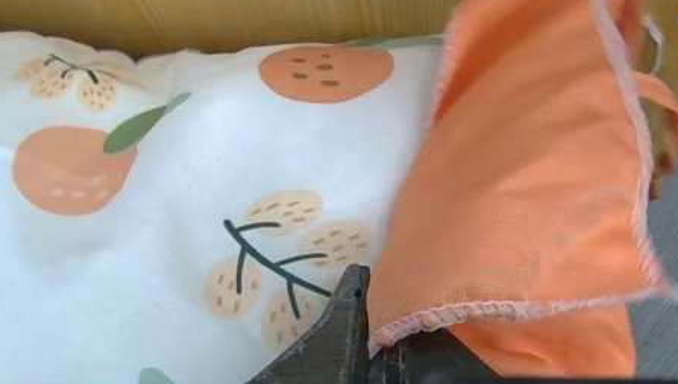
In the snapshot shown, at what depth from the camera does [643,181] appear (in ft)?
0.392

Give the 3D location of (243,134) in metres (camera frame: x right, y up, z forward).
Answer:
(-0.025, 0.015, 0.180)

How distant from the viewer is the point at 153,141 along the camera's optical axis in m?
0.189

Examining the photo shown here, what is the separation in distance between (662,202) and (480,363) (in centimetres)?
30.7

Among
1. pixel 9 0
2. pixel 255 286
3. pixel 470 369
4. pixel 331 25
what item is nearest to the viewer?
pixel 470 369

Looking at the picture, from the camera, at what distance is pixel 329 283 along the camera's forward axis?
0.157 m

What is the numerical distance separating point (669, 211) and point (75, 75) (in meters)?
0.300

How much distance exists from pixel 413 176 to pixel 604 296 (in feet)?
0.201

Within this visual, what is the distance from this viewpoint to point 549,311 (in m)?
0.102

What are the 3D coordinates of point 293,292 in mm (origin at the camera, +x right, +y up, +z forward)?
(-10, -24, 158)

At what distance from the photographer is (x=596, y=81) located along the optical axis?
138 mm

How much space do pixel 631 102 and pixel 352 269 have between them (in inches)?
2.77

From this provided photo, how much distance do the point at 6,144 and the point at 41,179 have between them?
0.019 m

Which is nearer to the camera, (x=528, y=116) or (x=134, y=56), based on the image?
(x=528, y=116)

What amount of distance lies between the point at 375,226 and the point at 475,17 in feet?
0.191

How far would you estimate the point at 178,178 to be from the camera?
176mm

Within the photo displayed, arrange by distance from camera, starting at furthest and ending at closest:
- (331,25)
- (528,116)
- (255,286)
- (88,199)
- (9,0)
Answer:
(9,0) → (331,25) → (88,199) → (255,286) → (528,116)

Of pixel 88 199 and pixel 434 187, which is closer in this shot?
pixel 434 187

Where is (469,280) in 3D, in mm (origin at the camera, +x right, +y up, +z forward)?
(21, -14, 104)

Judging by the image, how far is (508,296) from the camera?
0.334 ft

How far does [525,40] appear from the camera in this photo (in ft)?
0.522

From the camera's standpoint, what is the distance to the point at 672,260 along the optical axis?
0.337m

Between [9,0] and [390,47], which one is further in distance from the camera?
[9,0]
